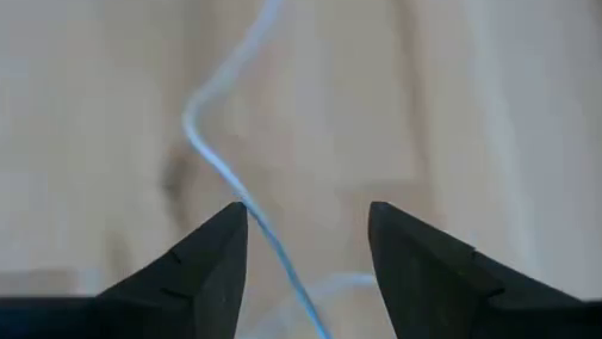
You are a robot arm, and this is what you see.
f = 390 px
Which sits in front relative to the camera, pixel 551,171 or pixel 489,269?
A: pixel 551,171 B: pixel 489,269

B

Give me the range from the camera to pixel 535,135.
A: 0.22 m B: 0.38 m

A

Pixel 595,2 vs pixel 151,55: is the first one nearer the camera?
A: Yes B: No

B

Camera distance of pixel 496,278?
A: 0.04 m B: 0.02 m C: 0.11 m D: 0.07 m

D

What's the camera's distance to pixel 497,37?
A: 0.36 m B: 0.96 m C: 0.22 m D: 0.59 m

C

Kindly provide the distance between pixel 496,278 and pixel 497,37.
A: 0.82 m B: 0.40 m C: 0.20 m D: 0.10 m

C

